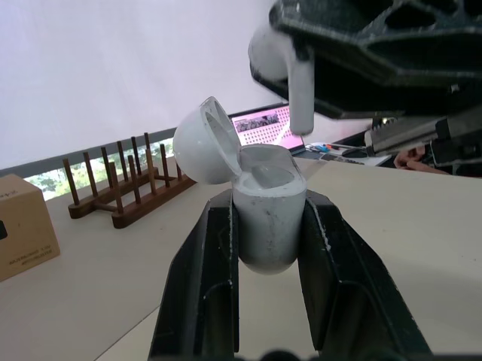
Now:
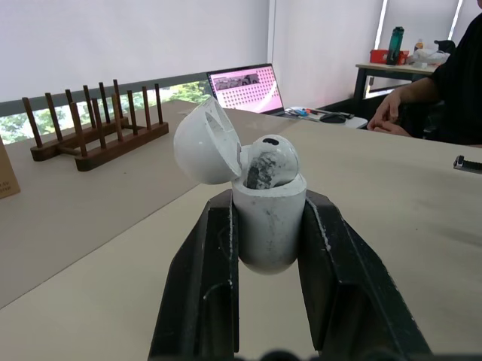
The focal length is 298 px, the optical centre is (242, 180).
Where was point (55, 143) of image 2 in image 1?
[91, 199]
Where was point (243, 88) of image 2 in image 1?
[264, 128]
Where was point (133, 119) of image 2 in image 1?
[165, 170]
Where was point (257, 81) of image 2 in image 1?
[277, 121]
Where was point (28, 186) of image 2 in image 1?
[69, 246]
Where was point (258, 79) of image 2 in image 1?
[278, 118]
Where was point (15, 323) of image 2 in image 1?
out of view
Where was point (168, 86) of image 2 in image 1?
hidden
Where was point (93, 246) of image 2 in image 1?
[139, 315]
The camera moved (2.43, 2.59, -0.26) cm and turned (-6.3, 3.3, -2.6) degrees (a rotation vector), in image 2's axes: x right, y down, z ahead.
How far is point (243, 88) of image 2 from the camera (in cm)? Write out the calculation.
Match in image 1: (264, 128)
Lens distortion: small
Without the rotation = (264, 128) rotated by (6.3, -3.3, 2.6) degrees = (250, 94)
Disparity in x = 250 − 243 = 7 px, too small to triangulate
Depth ≈ 105.4 cm
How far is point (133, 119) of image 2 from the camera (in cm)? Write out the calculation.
Match in image 1: (165, 170)
Lens distortion: small
Without the rotation = (165, 170) rotated by (6.3, -3.3, 2.6) degrees = (147, 132)
Disparity in x = 147 − 133 = 14 px
Pixels from centre = 147 − 242 = -95 px
Depth = (focal length × move right − pixels from centre × move ahead) ÷ disparity = (298 × 2.43 − (-95) × (-0.26)) ÷ 14 = (724.14 − 24.7) ÷ 14 = 699.44 ÷ 14 = 50.0 cm
